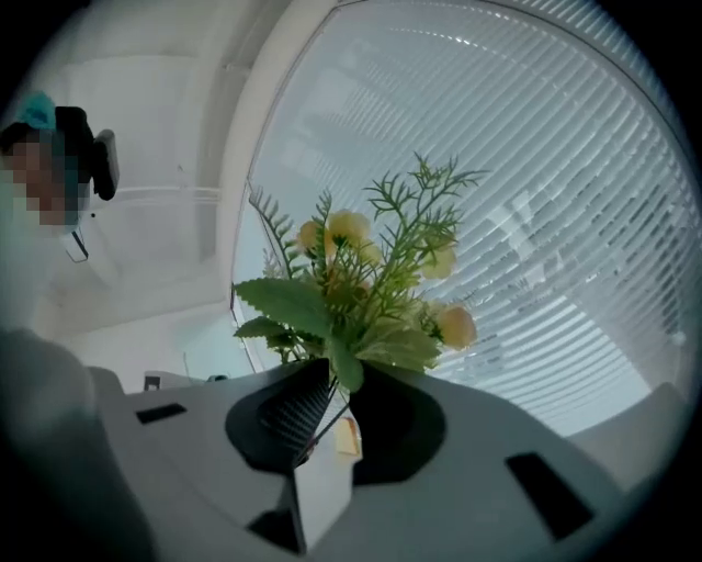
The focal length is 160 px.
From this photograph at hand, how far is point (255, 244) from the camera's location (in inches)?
36.14

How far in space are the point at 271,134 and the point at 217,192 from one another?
1.69 meters

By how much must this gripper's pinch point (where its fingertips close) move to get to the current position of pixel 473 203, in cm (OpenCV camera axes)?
(21.4, -17.9, 12.1)

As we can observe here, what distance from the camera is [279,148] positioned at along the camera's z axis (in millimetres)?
621

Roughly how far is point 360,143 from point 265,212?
585 millimetres

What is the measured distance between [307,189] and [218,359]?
8.166 feet

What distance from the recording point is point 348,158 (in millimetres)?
389

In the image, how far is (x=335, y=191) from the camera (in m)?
0.44

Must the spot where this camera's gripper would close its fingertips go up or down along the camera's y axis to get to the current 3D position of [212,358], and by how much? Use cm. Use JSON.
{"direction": "down", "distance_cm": 103.0}

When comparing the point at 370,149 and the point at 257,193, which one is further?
the point at 257,193

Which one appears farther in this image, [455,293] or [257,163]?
[257,163]

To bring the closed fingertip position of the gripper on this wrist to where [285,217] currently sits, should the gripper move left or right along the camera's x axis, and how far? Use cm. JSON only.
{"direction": "left", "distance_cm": 25.8}

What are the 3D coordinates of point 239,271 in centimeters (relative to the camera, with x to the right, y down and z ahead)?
(-99.4, -6.1, 132.6)

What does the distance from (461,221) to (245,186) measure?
1.27 m

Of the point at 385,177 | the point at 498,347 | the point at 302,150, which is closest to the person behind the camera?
the point at 498,347

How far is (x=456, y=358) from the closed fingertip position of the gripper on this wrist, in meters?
0.31

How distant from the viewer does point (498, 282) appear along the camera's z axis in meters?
0.23

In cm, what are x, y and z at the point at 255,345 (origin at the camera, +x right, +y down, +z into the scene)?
(-89.0, 62.3, 136.1)

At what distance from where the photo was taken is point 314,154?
1.553 feet

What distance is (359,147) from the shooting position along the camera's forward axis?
0.36m

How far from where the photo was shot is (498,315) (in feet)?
0.76

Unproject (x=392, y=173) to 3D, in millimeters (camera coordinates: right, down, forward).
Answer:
(90, -227, 320)

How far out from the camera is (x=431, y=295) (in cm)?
31.1

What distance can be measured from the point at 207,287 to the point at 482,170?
3.24m

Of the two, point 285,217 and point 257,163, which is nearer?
point 285,217

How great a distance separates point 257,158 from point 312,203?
72.0 cm

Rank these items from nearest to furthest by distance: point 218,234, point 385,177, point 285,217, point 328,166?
point 385,177
point 328,166
point 285,217
point 218,234
